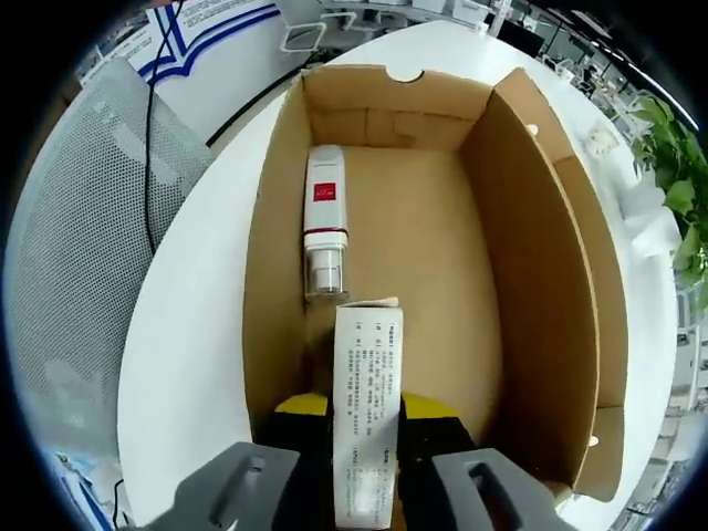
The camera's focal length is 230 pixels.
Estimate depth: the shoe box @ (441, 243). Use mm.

Roughly 172 mm.

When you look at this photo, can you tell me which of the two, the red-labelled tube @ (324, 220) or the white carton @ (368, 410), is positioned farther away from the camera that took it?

The red-labelled tube.

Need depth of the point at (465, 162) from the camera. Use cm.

Roughly 19.0 cm.

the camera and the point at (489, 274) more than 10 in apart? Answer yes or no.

No.

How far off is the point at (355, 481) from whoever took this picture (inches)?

Roughly 2.9 in.

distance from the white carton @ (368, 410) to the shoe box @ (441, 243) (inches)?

Roughly 5.3 in.

